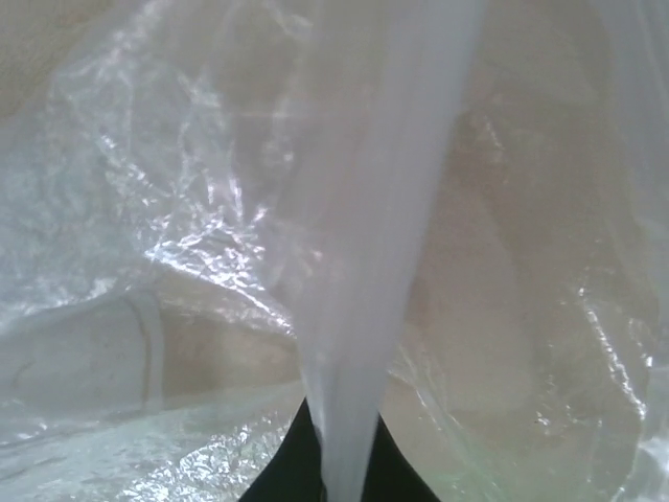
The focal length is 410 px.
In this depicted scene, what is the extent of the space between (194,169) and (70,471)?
0.400ft

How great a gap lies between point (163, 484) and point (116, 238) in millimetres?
90

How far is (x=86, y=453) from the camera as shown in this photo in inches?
5.92

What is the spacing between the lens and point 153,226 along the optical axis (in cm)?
14.1

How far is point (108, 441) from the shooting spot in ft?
0.491

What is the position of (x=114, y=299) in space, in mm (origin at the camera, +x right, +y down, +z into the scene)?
(-78, 18, 146)

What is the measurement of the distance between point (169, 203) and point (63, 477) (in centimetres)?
11.1

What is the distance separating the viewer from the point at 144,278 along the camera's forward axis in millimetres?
144

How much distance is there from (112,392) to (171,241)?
2.43 inches

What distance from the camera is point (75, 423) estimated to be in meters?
0.149

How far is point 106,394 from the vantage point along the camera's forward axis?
0.149 metres

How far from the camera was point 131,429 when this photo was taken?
0.491ft

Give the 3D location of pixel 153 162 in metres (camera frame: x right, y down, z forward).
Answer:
(-0.060, -0.029, 0.138)

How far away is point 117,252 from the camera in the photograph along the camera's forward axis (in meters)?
0.142
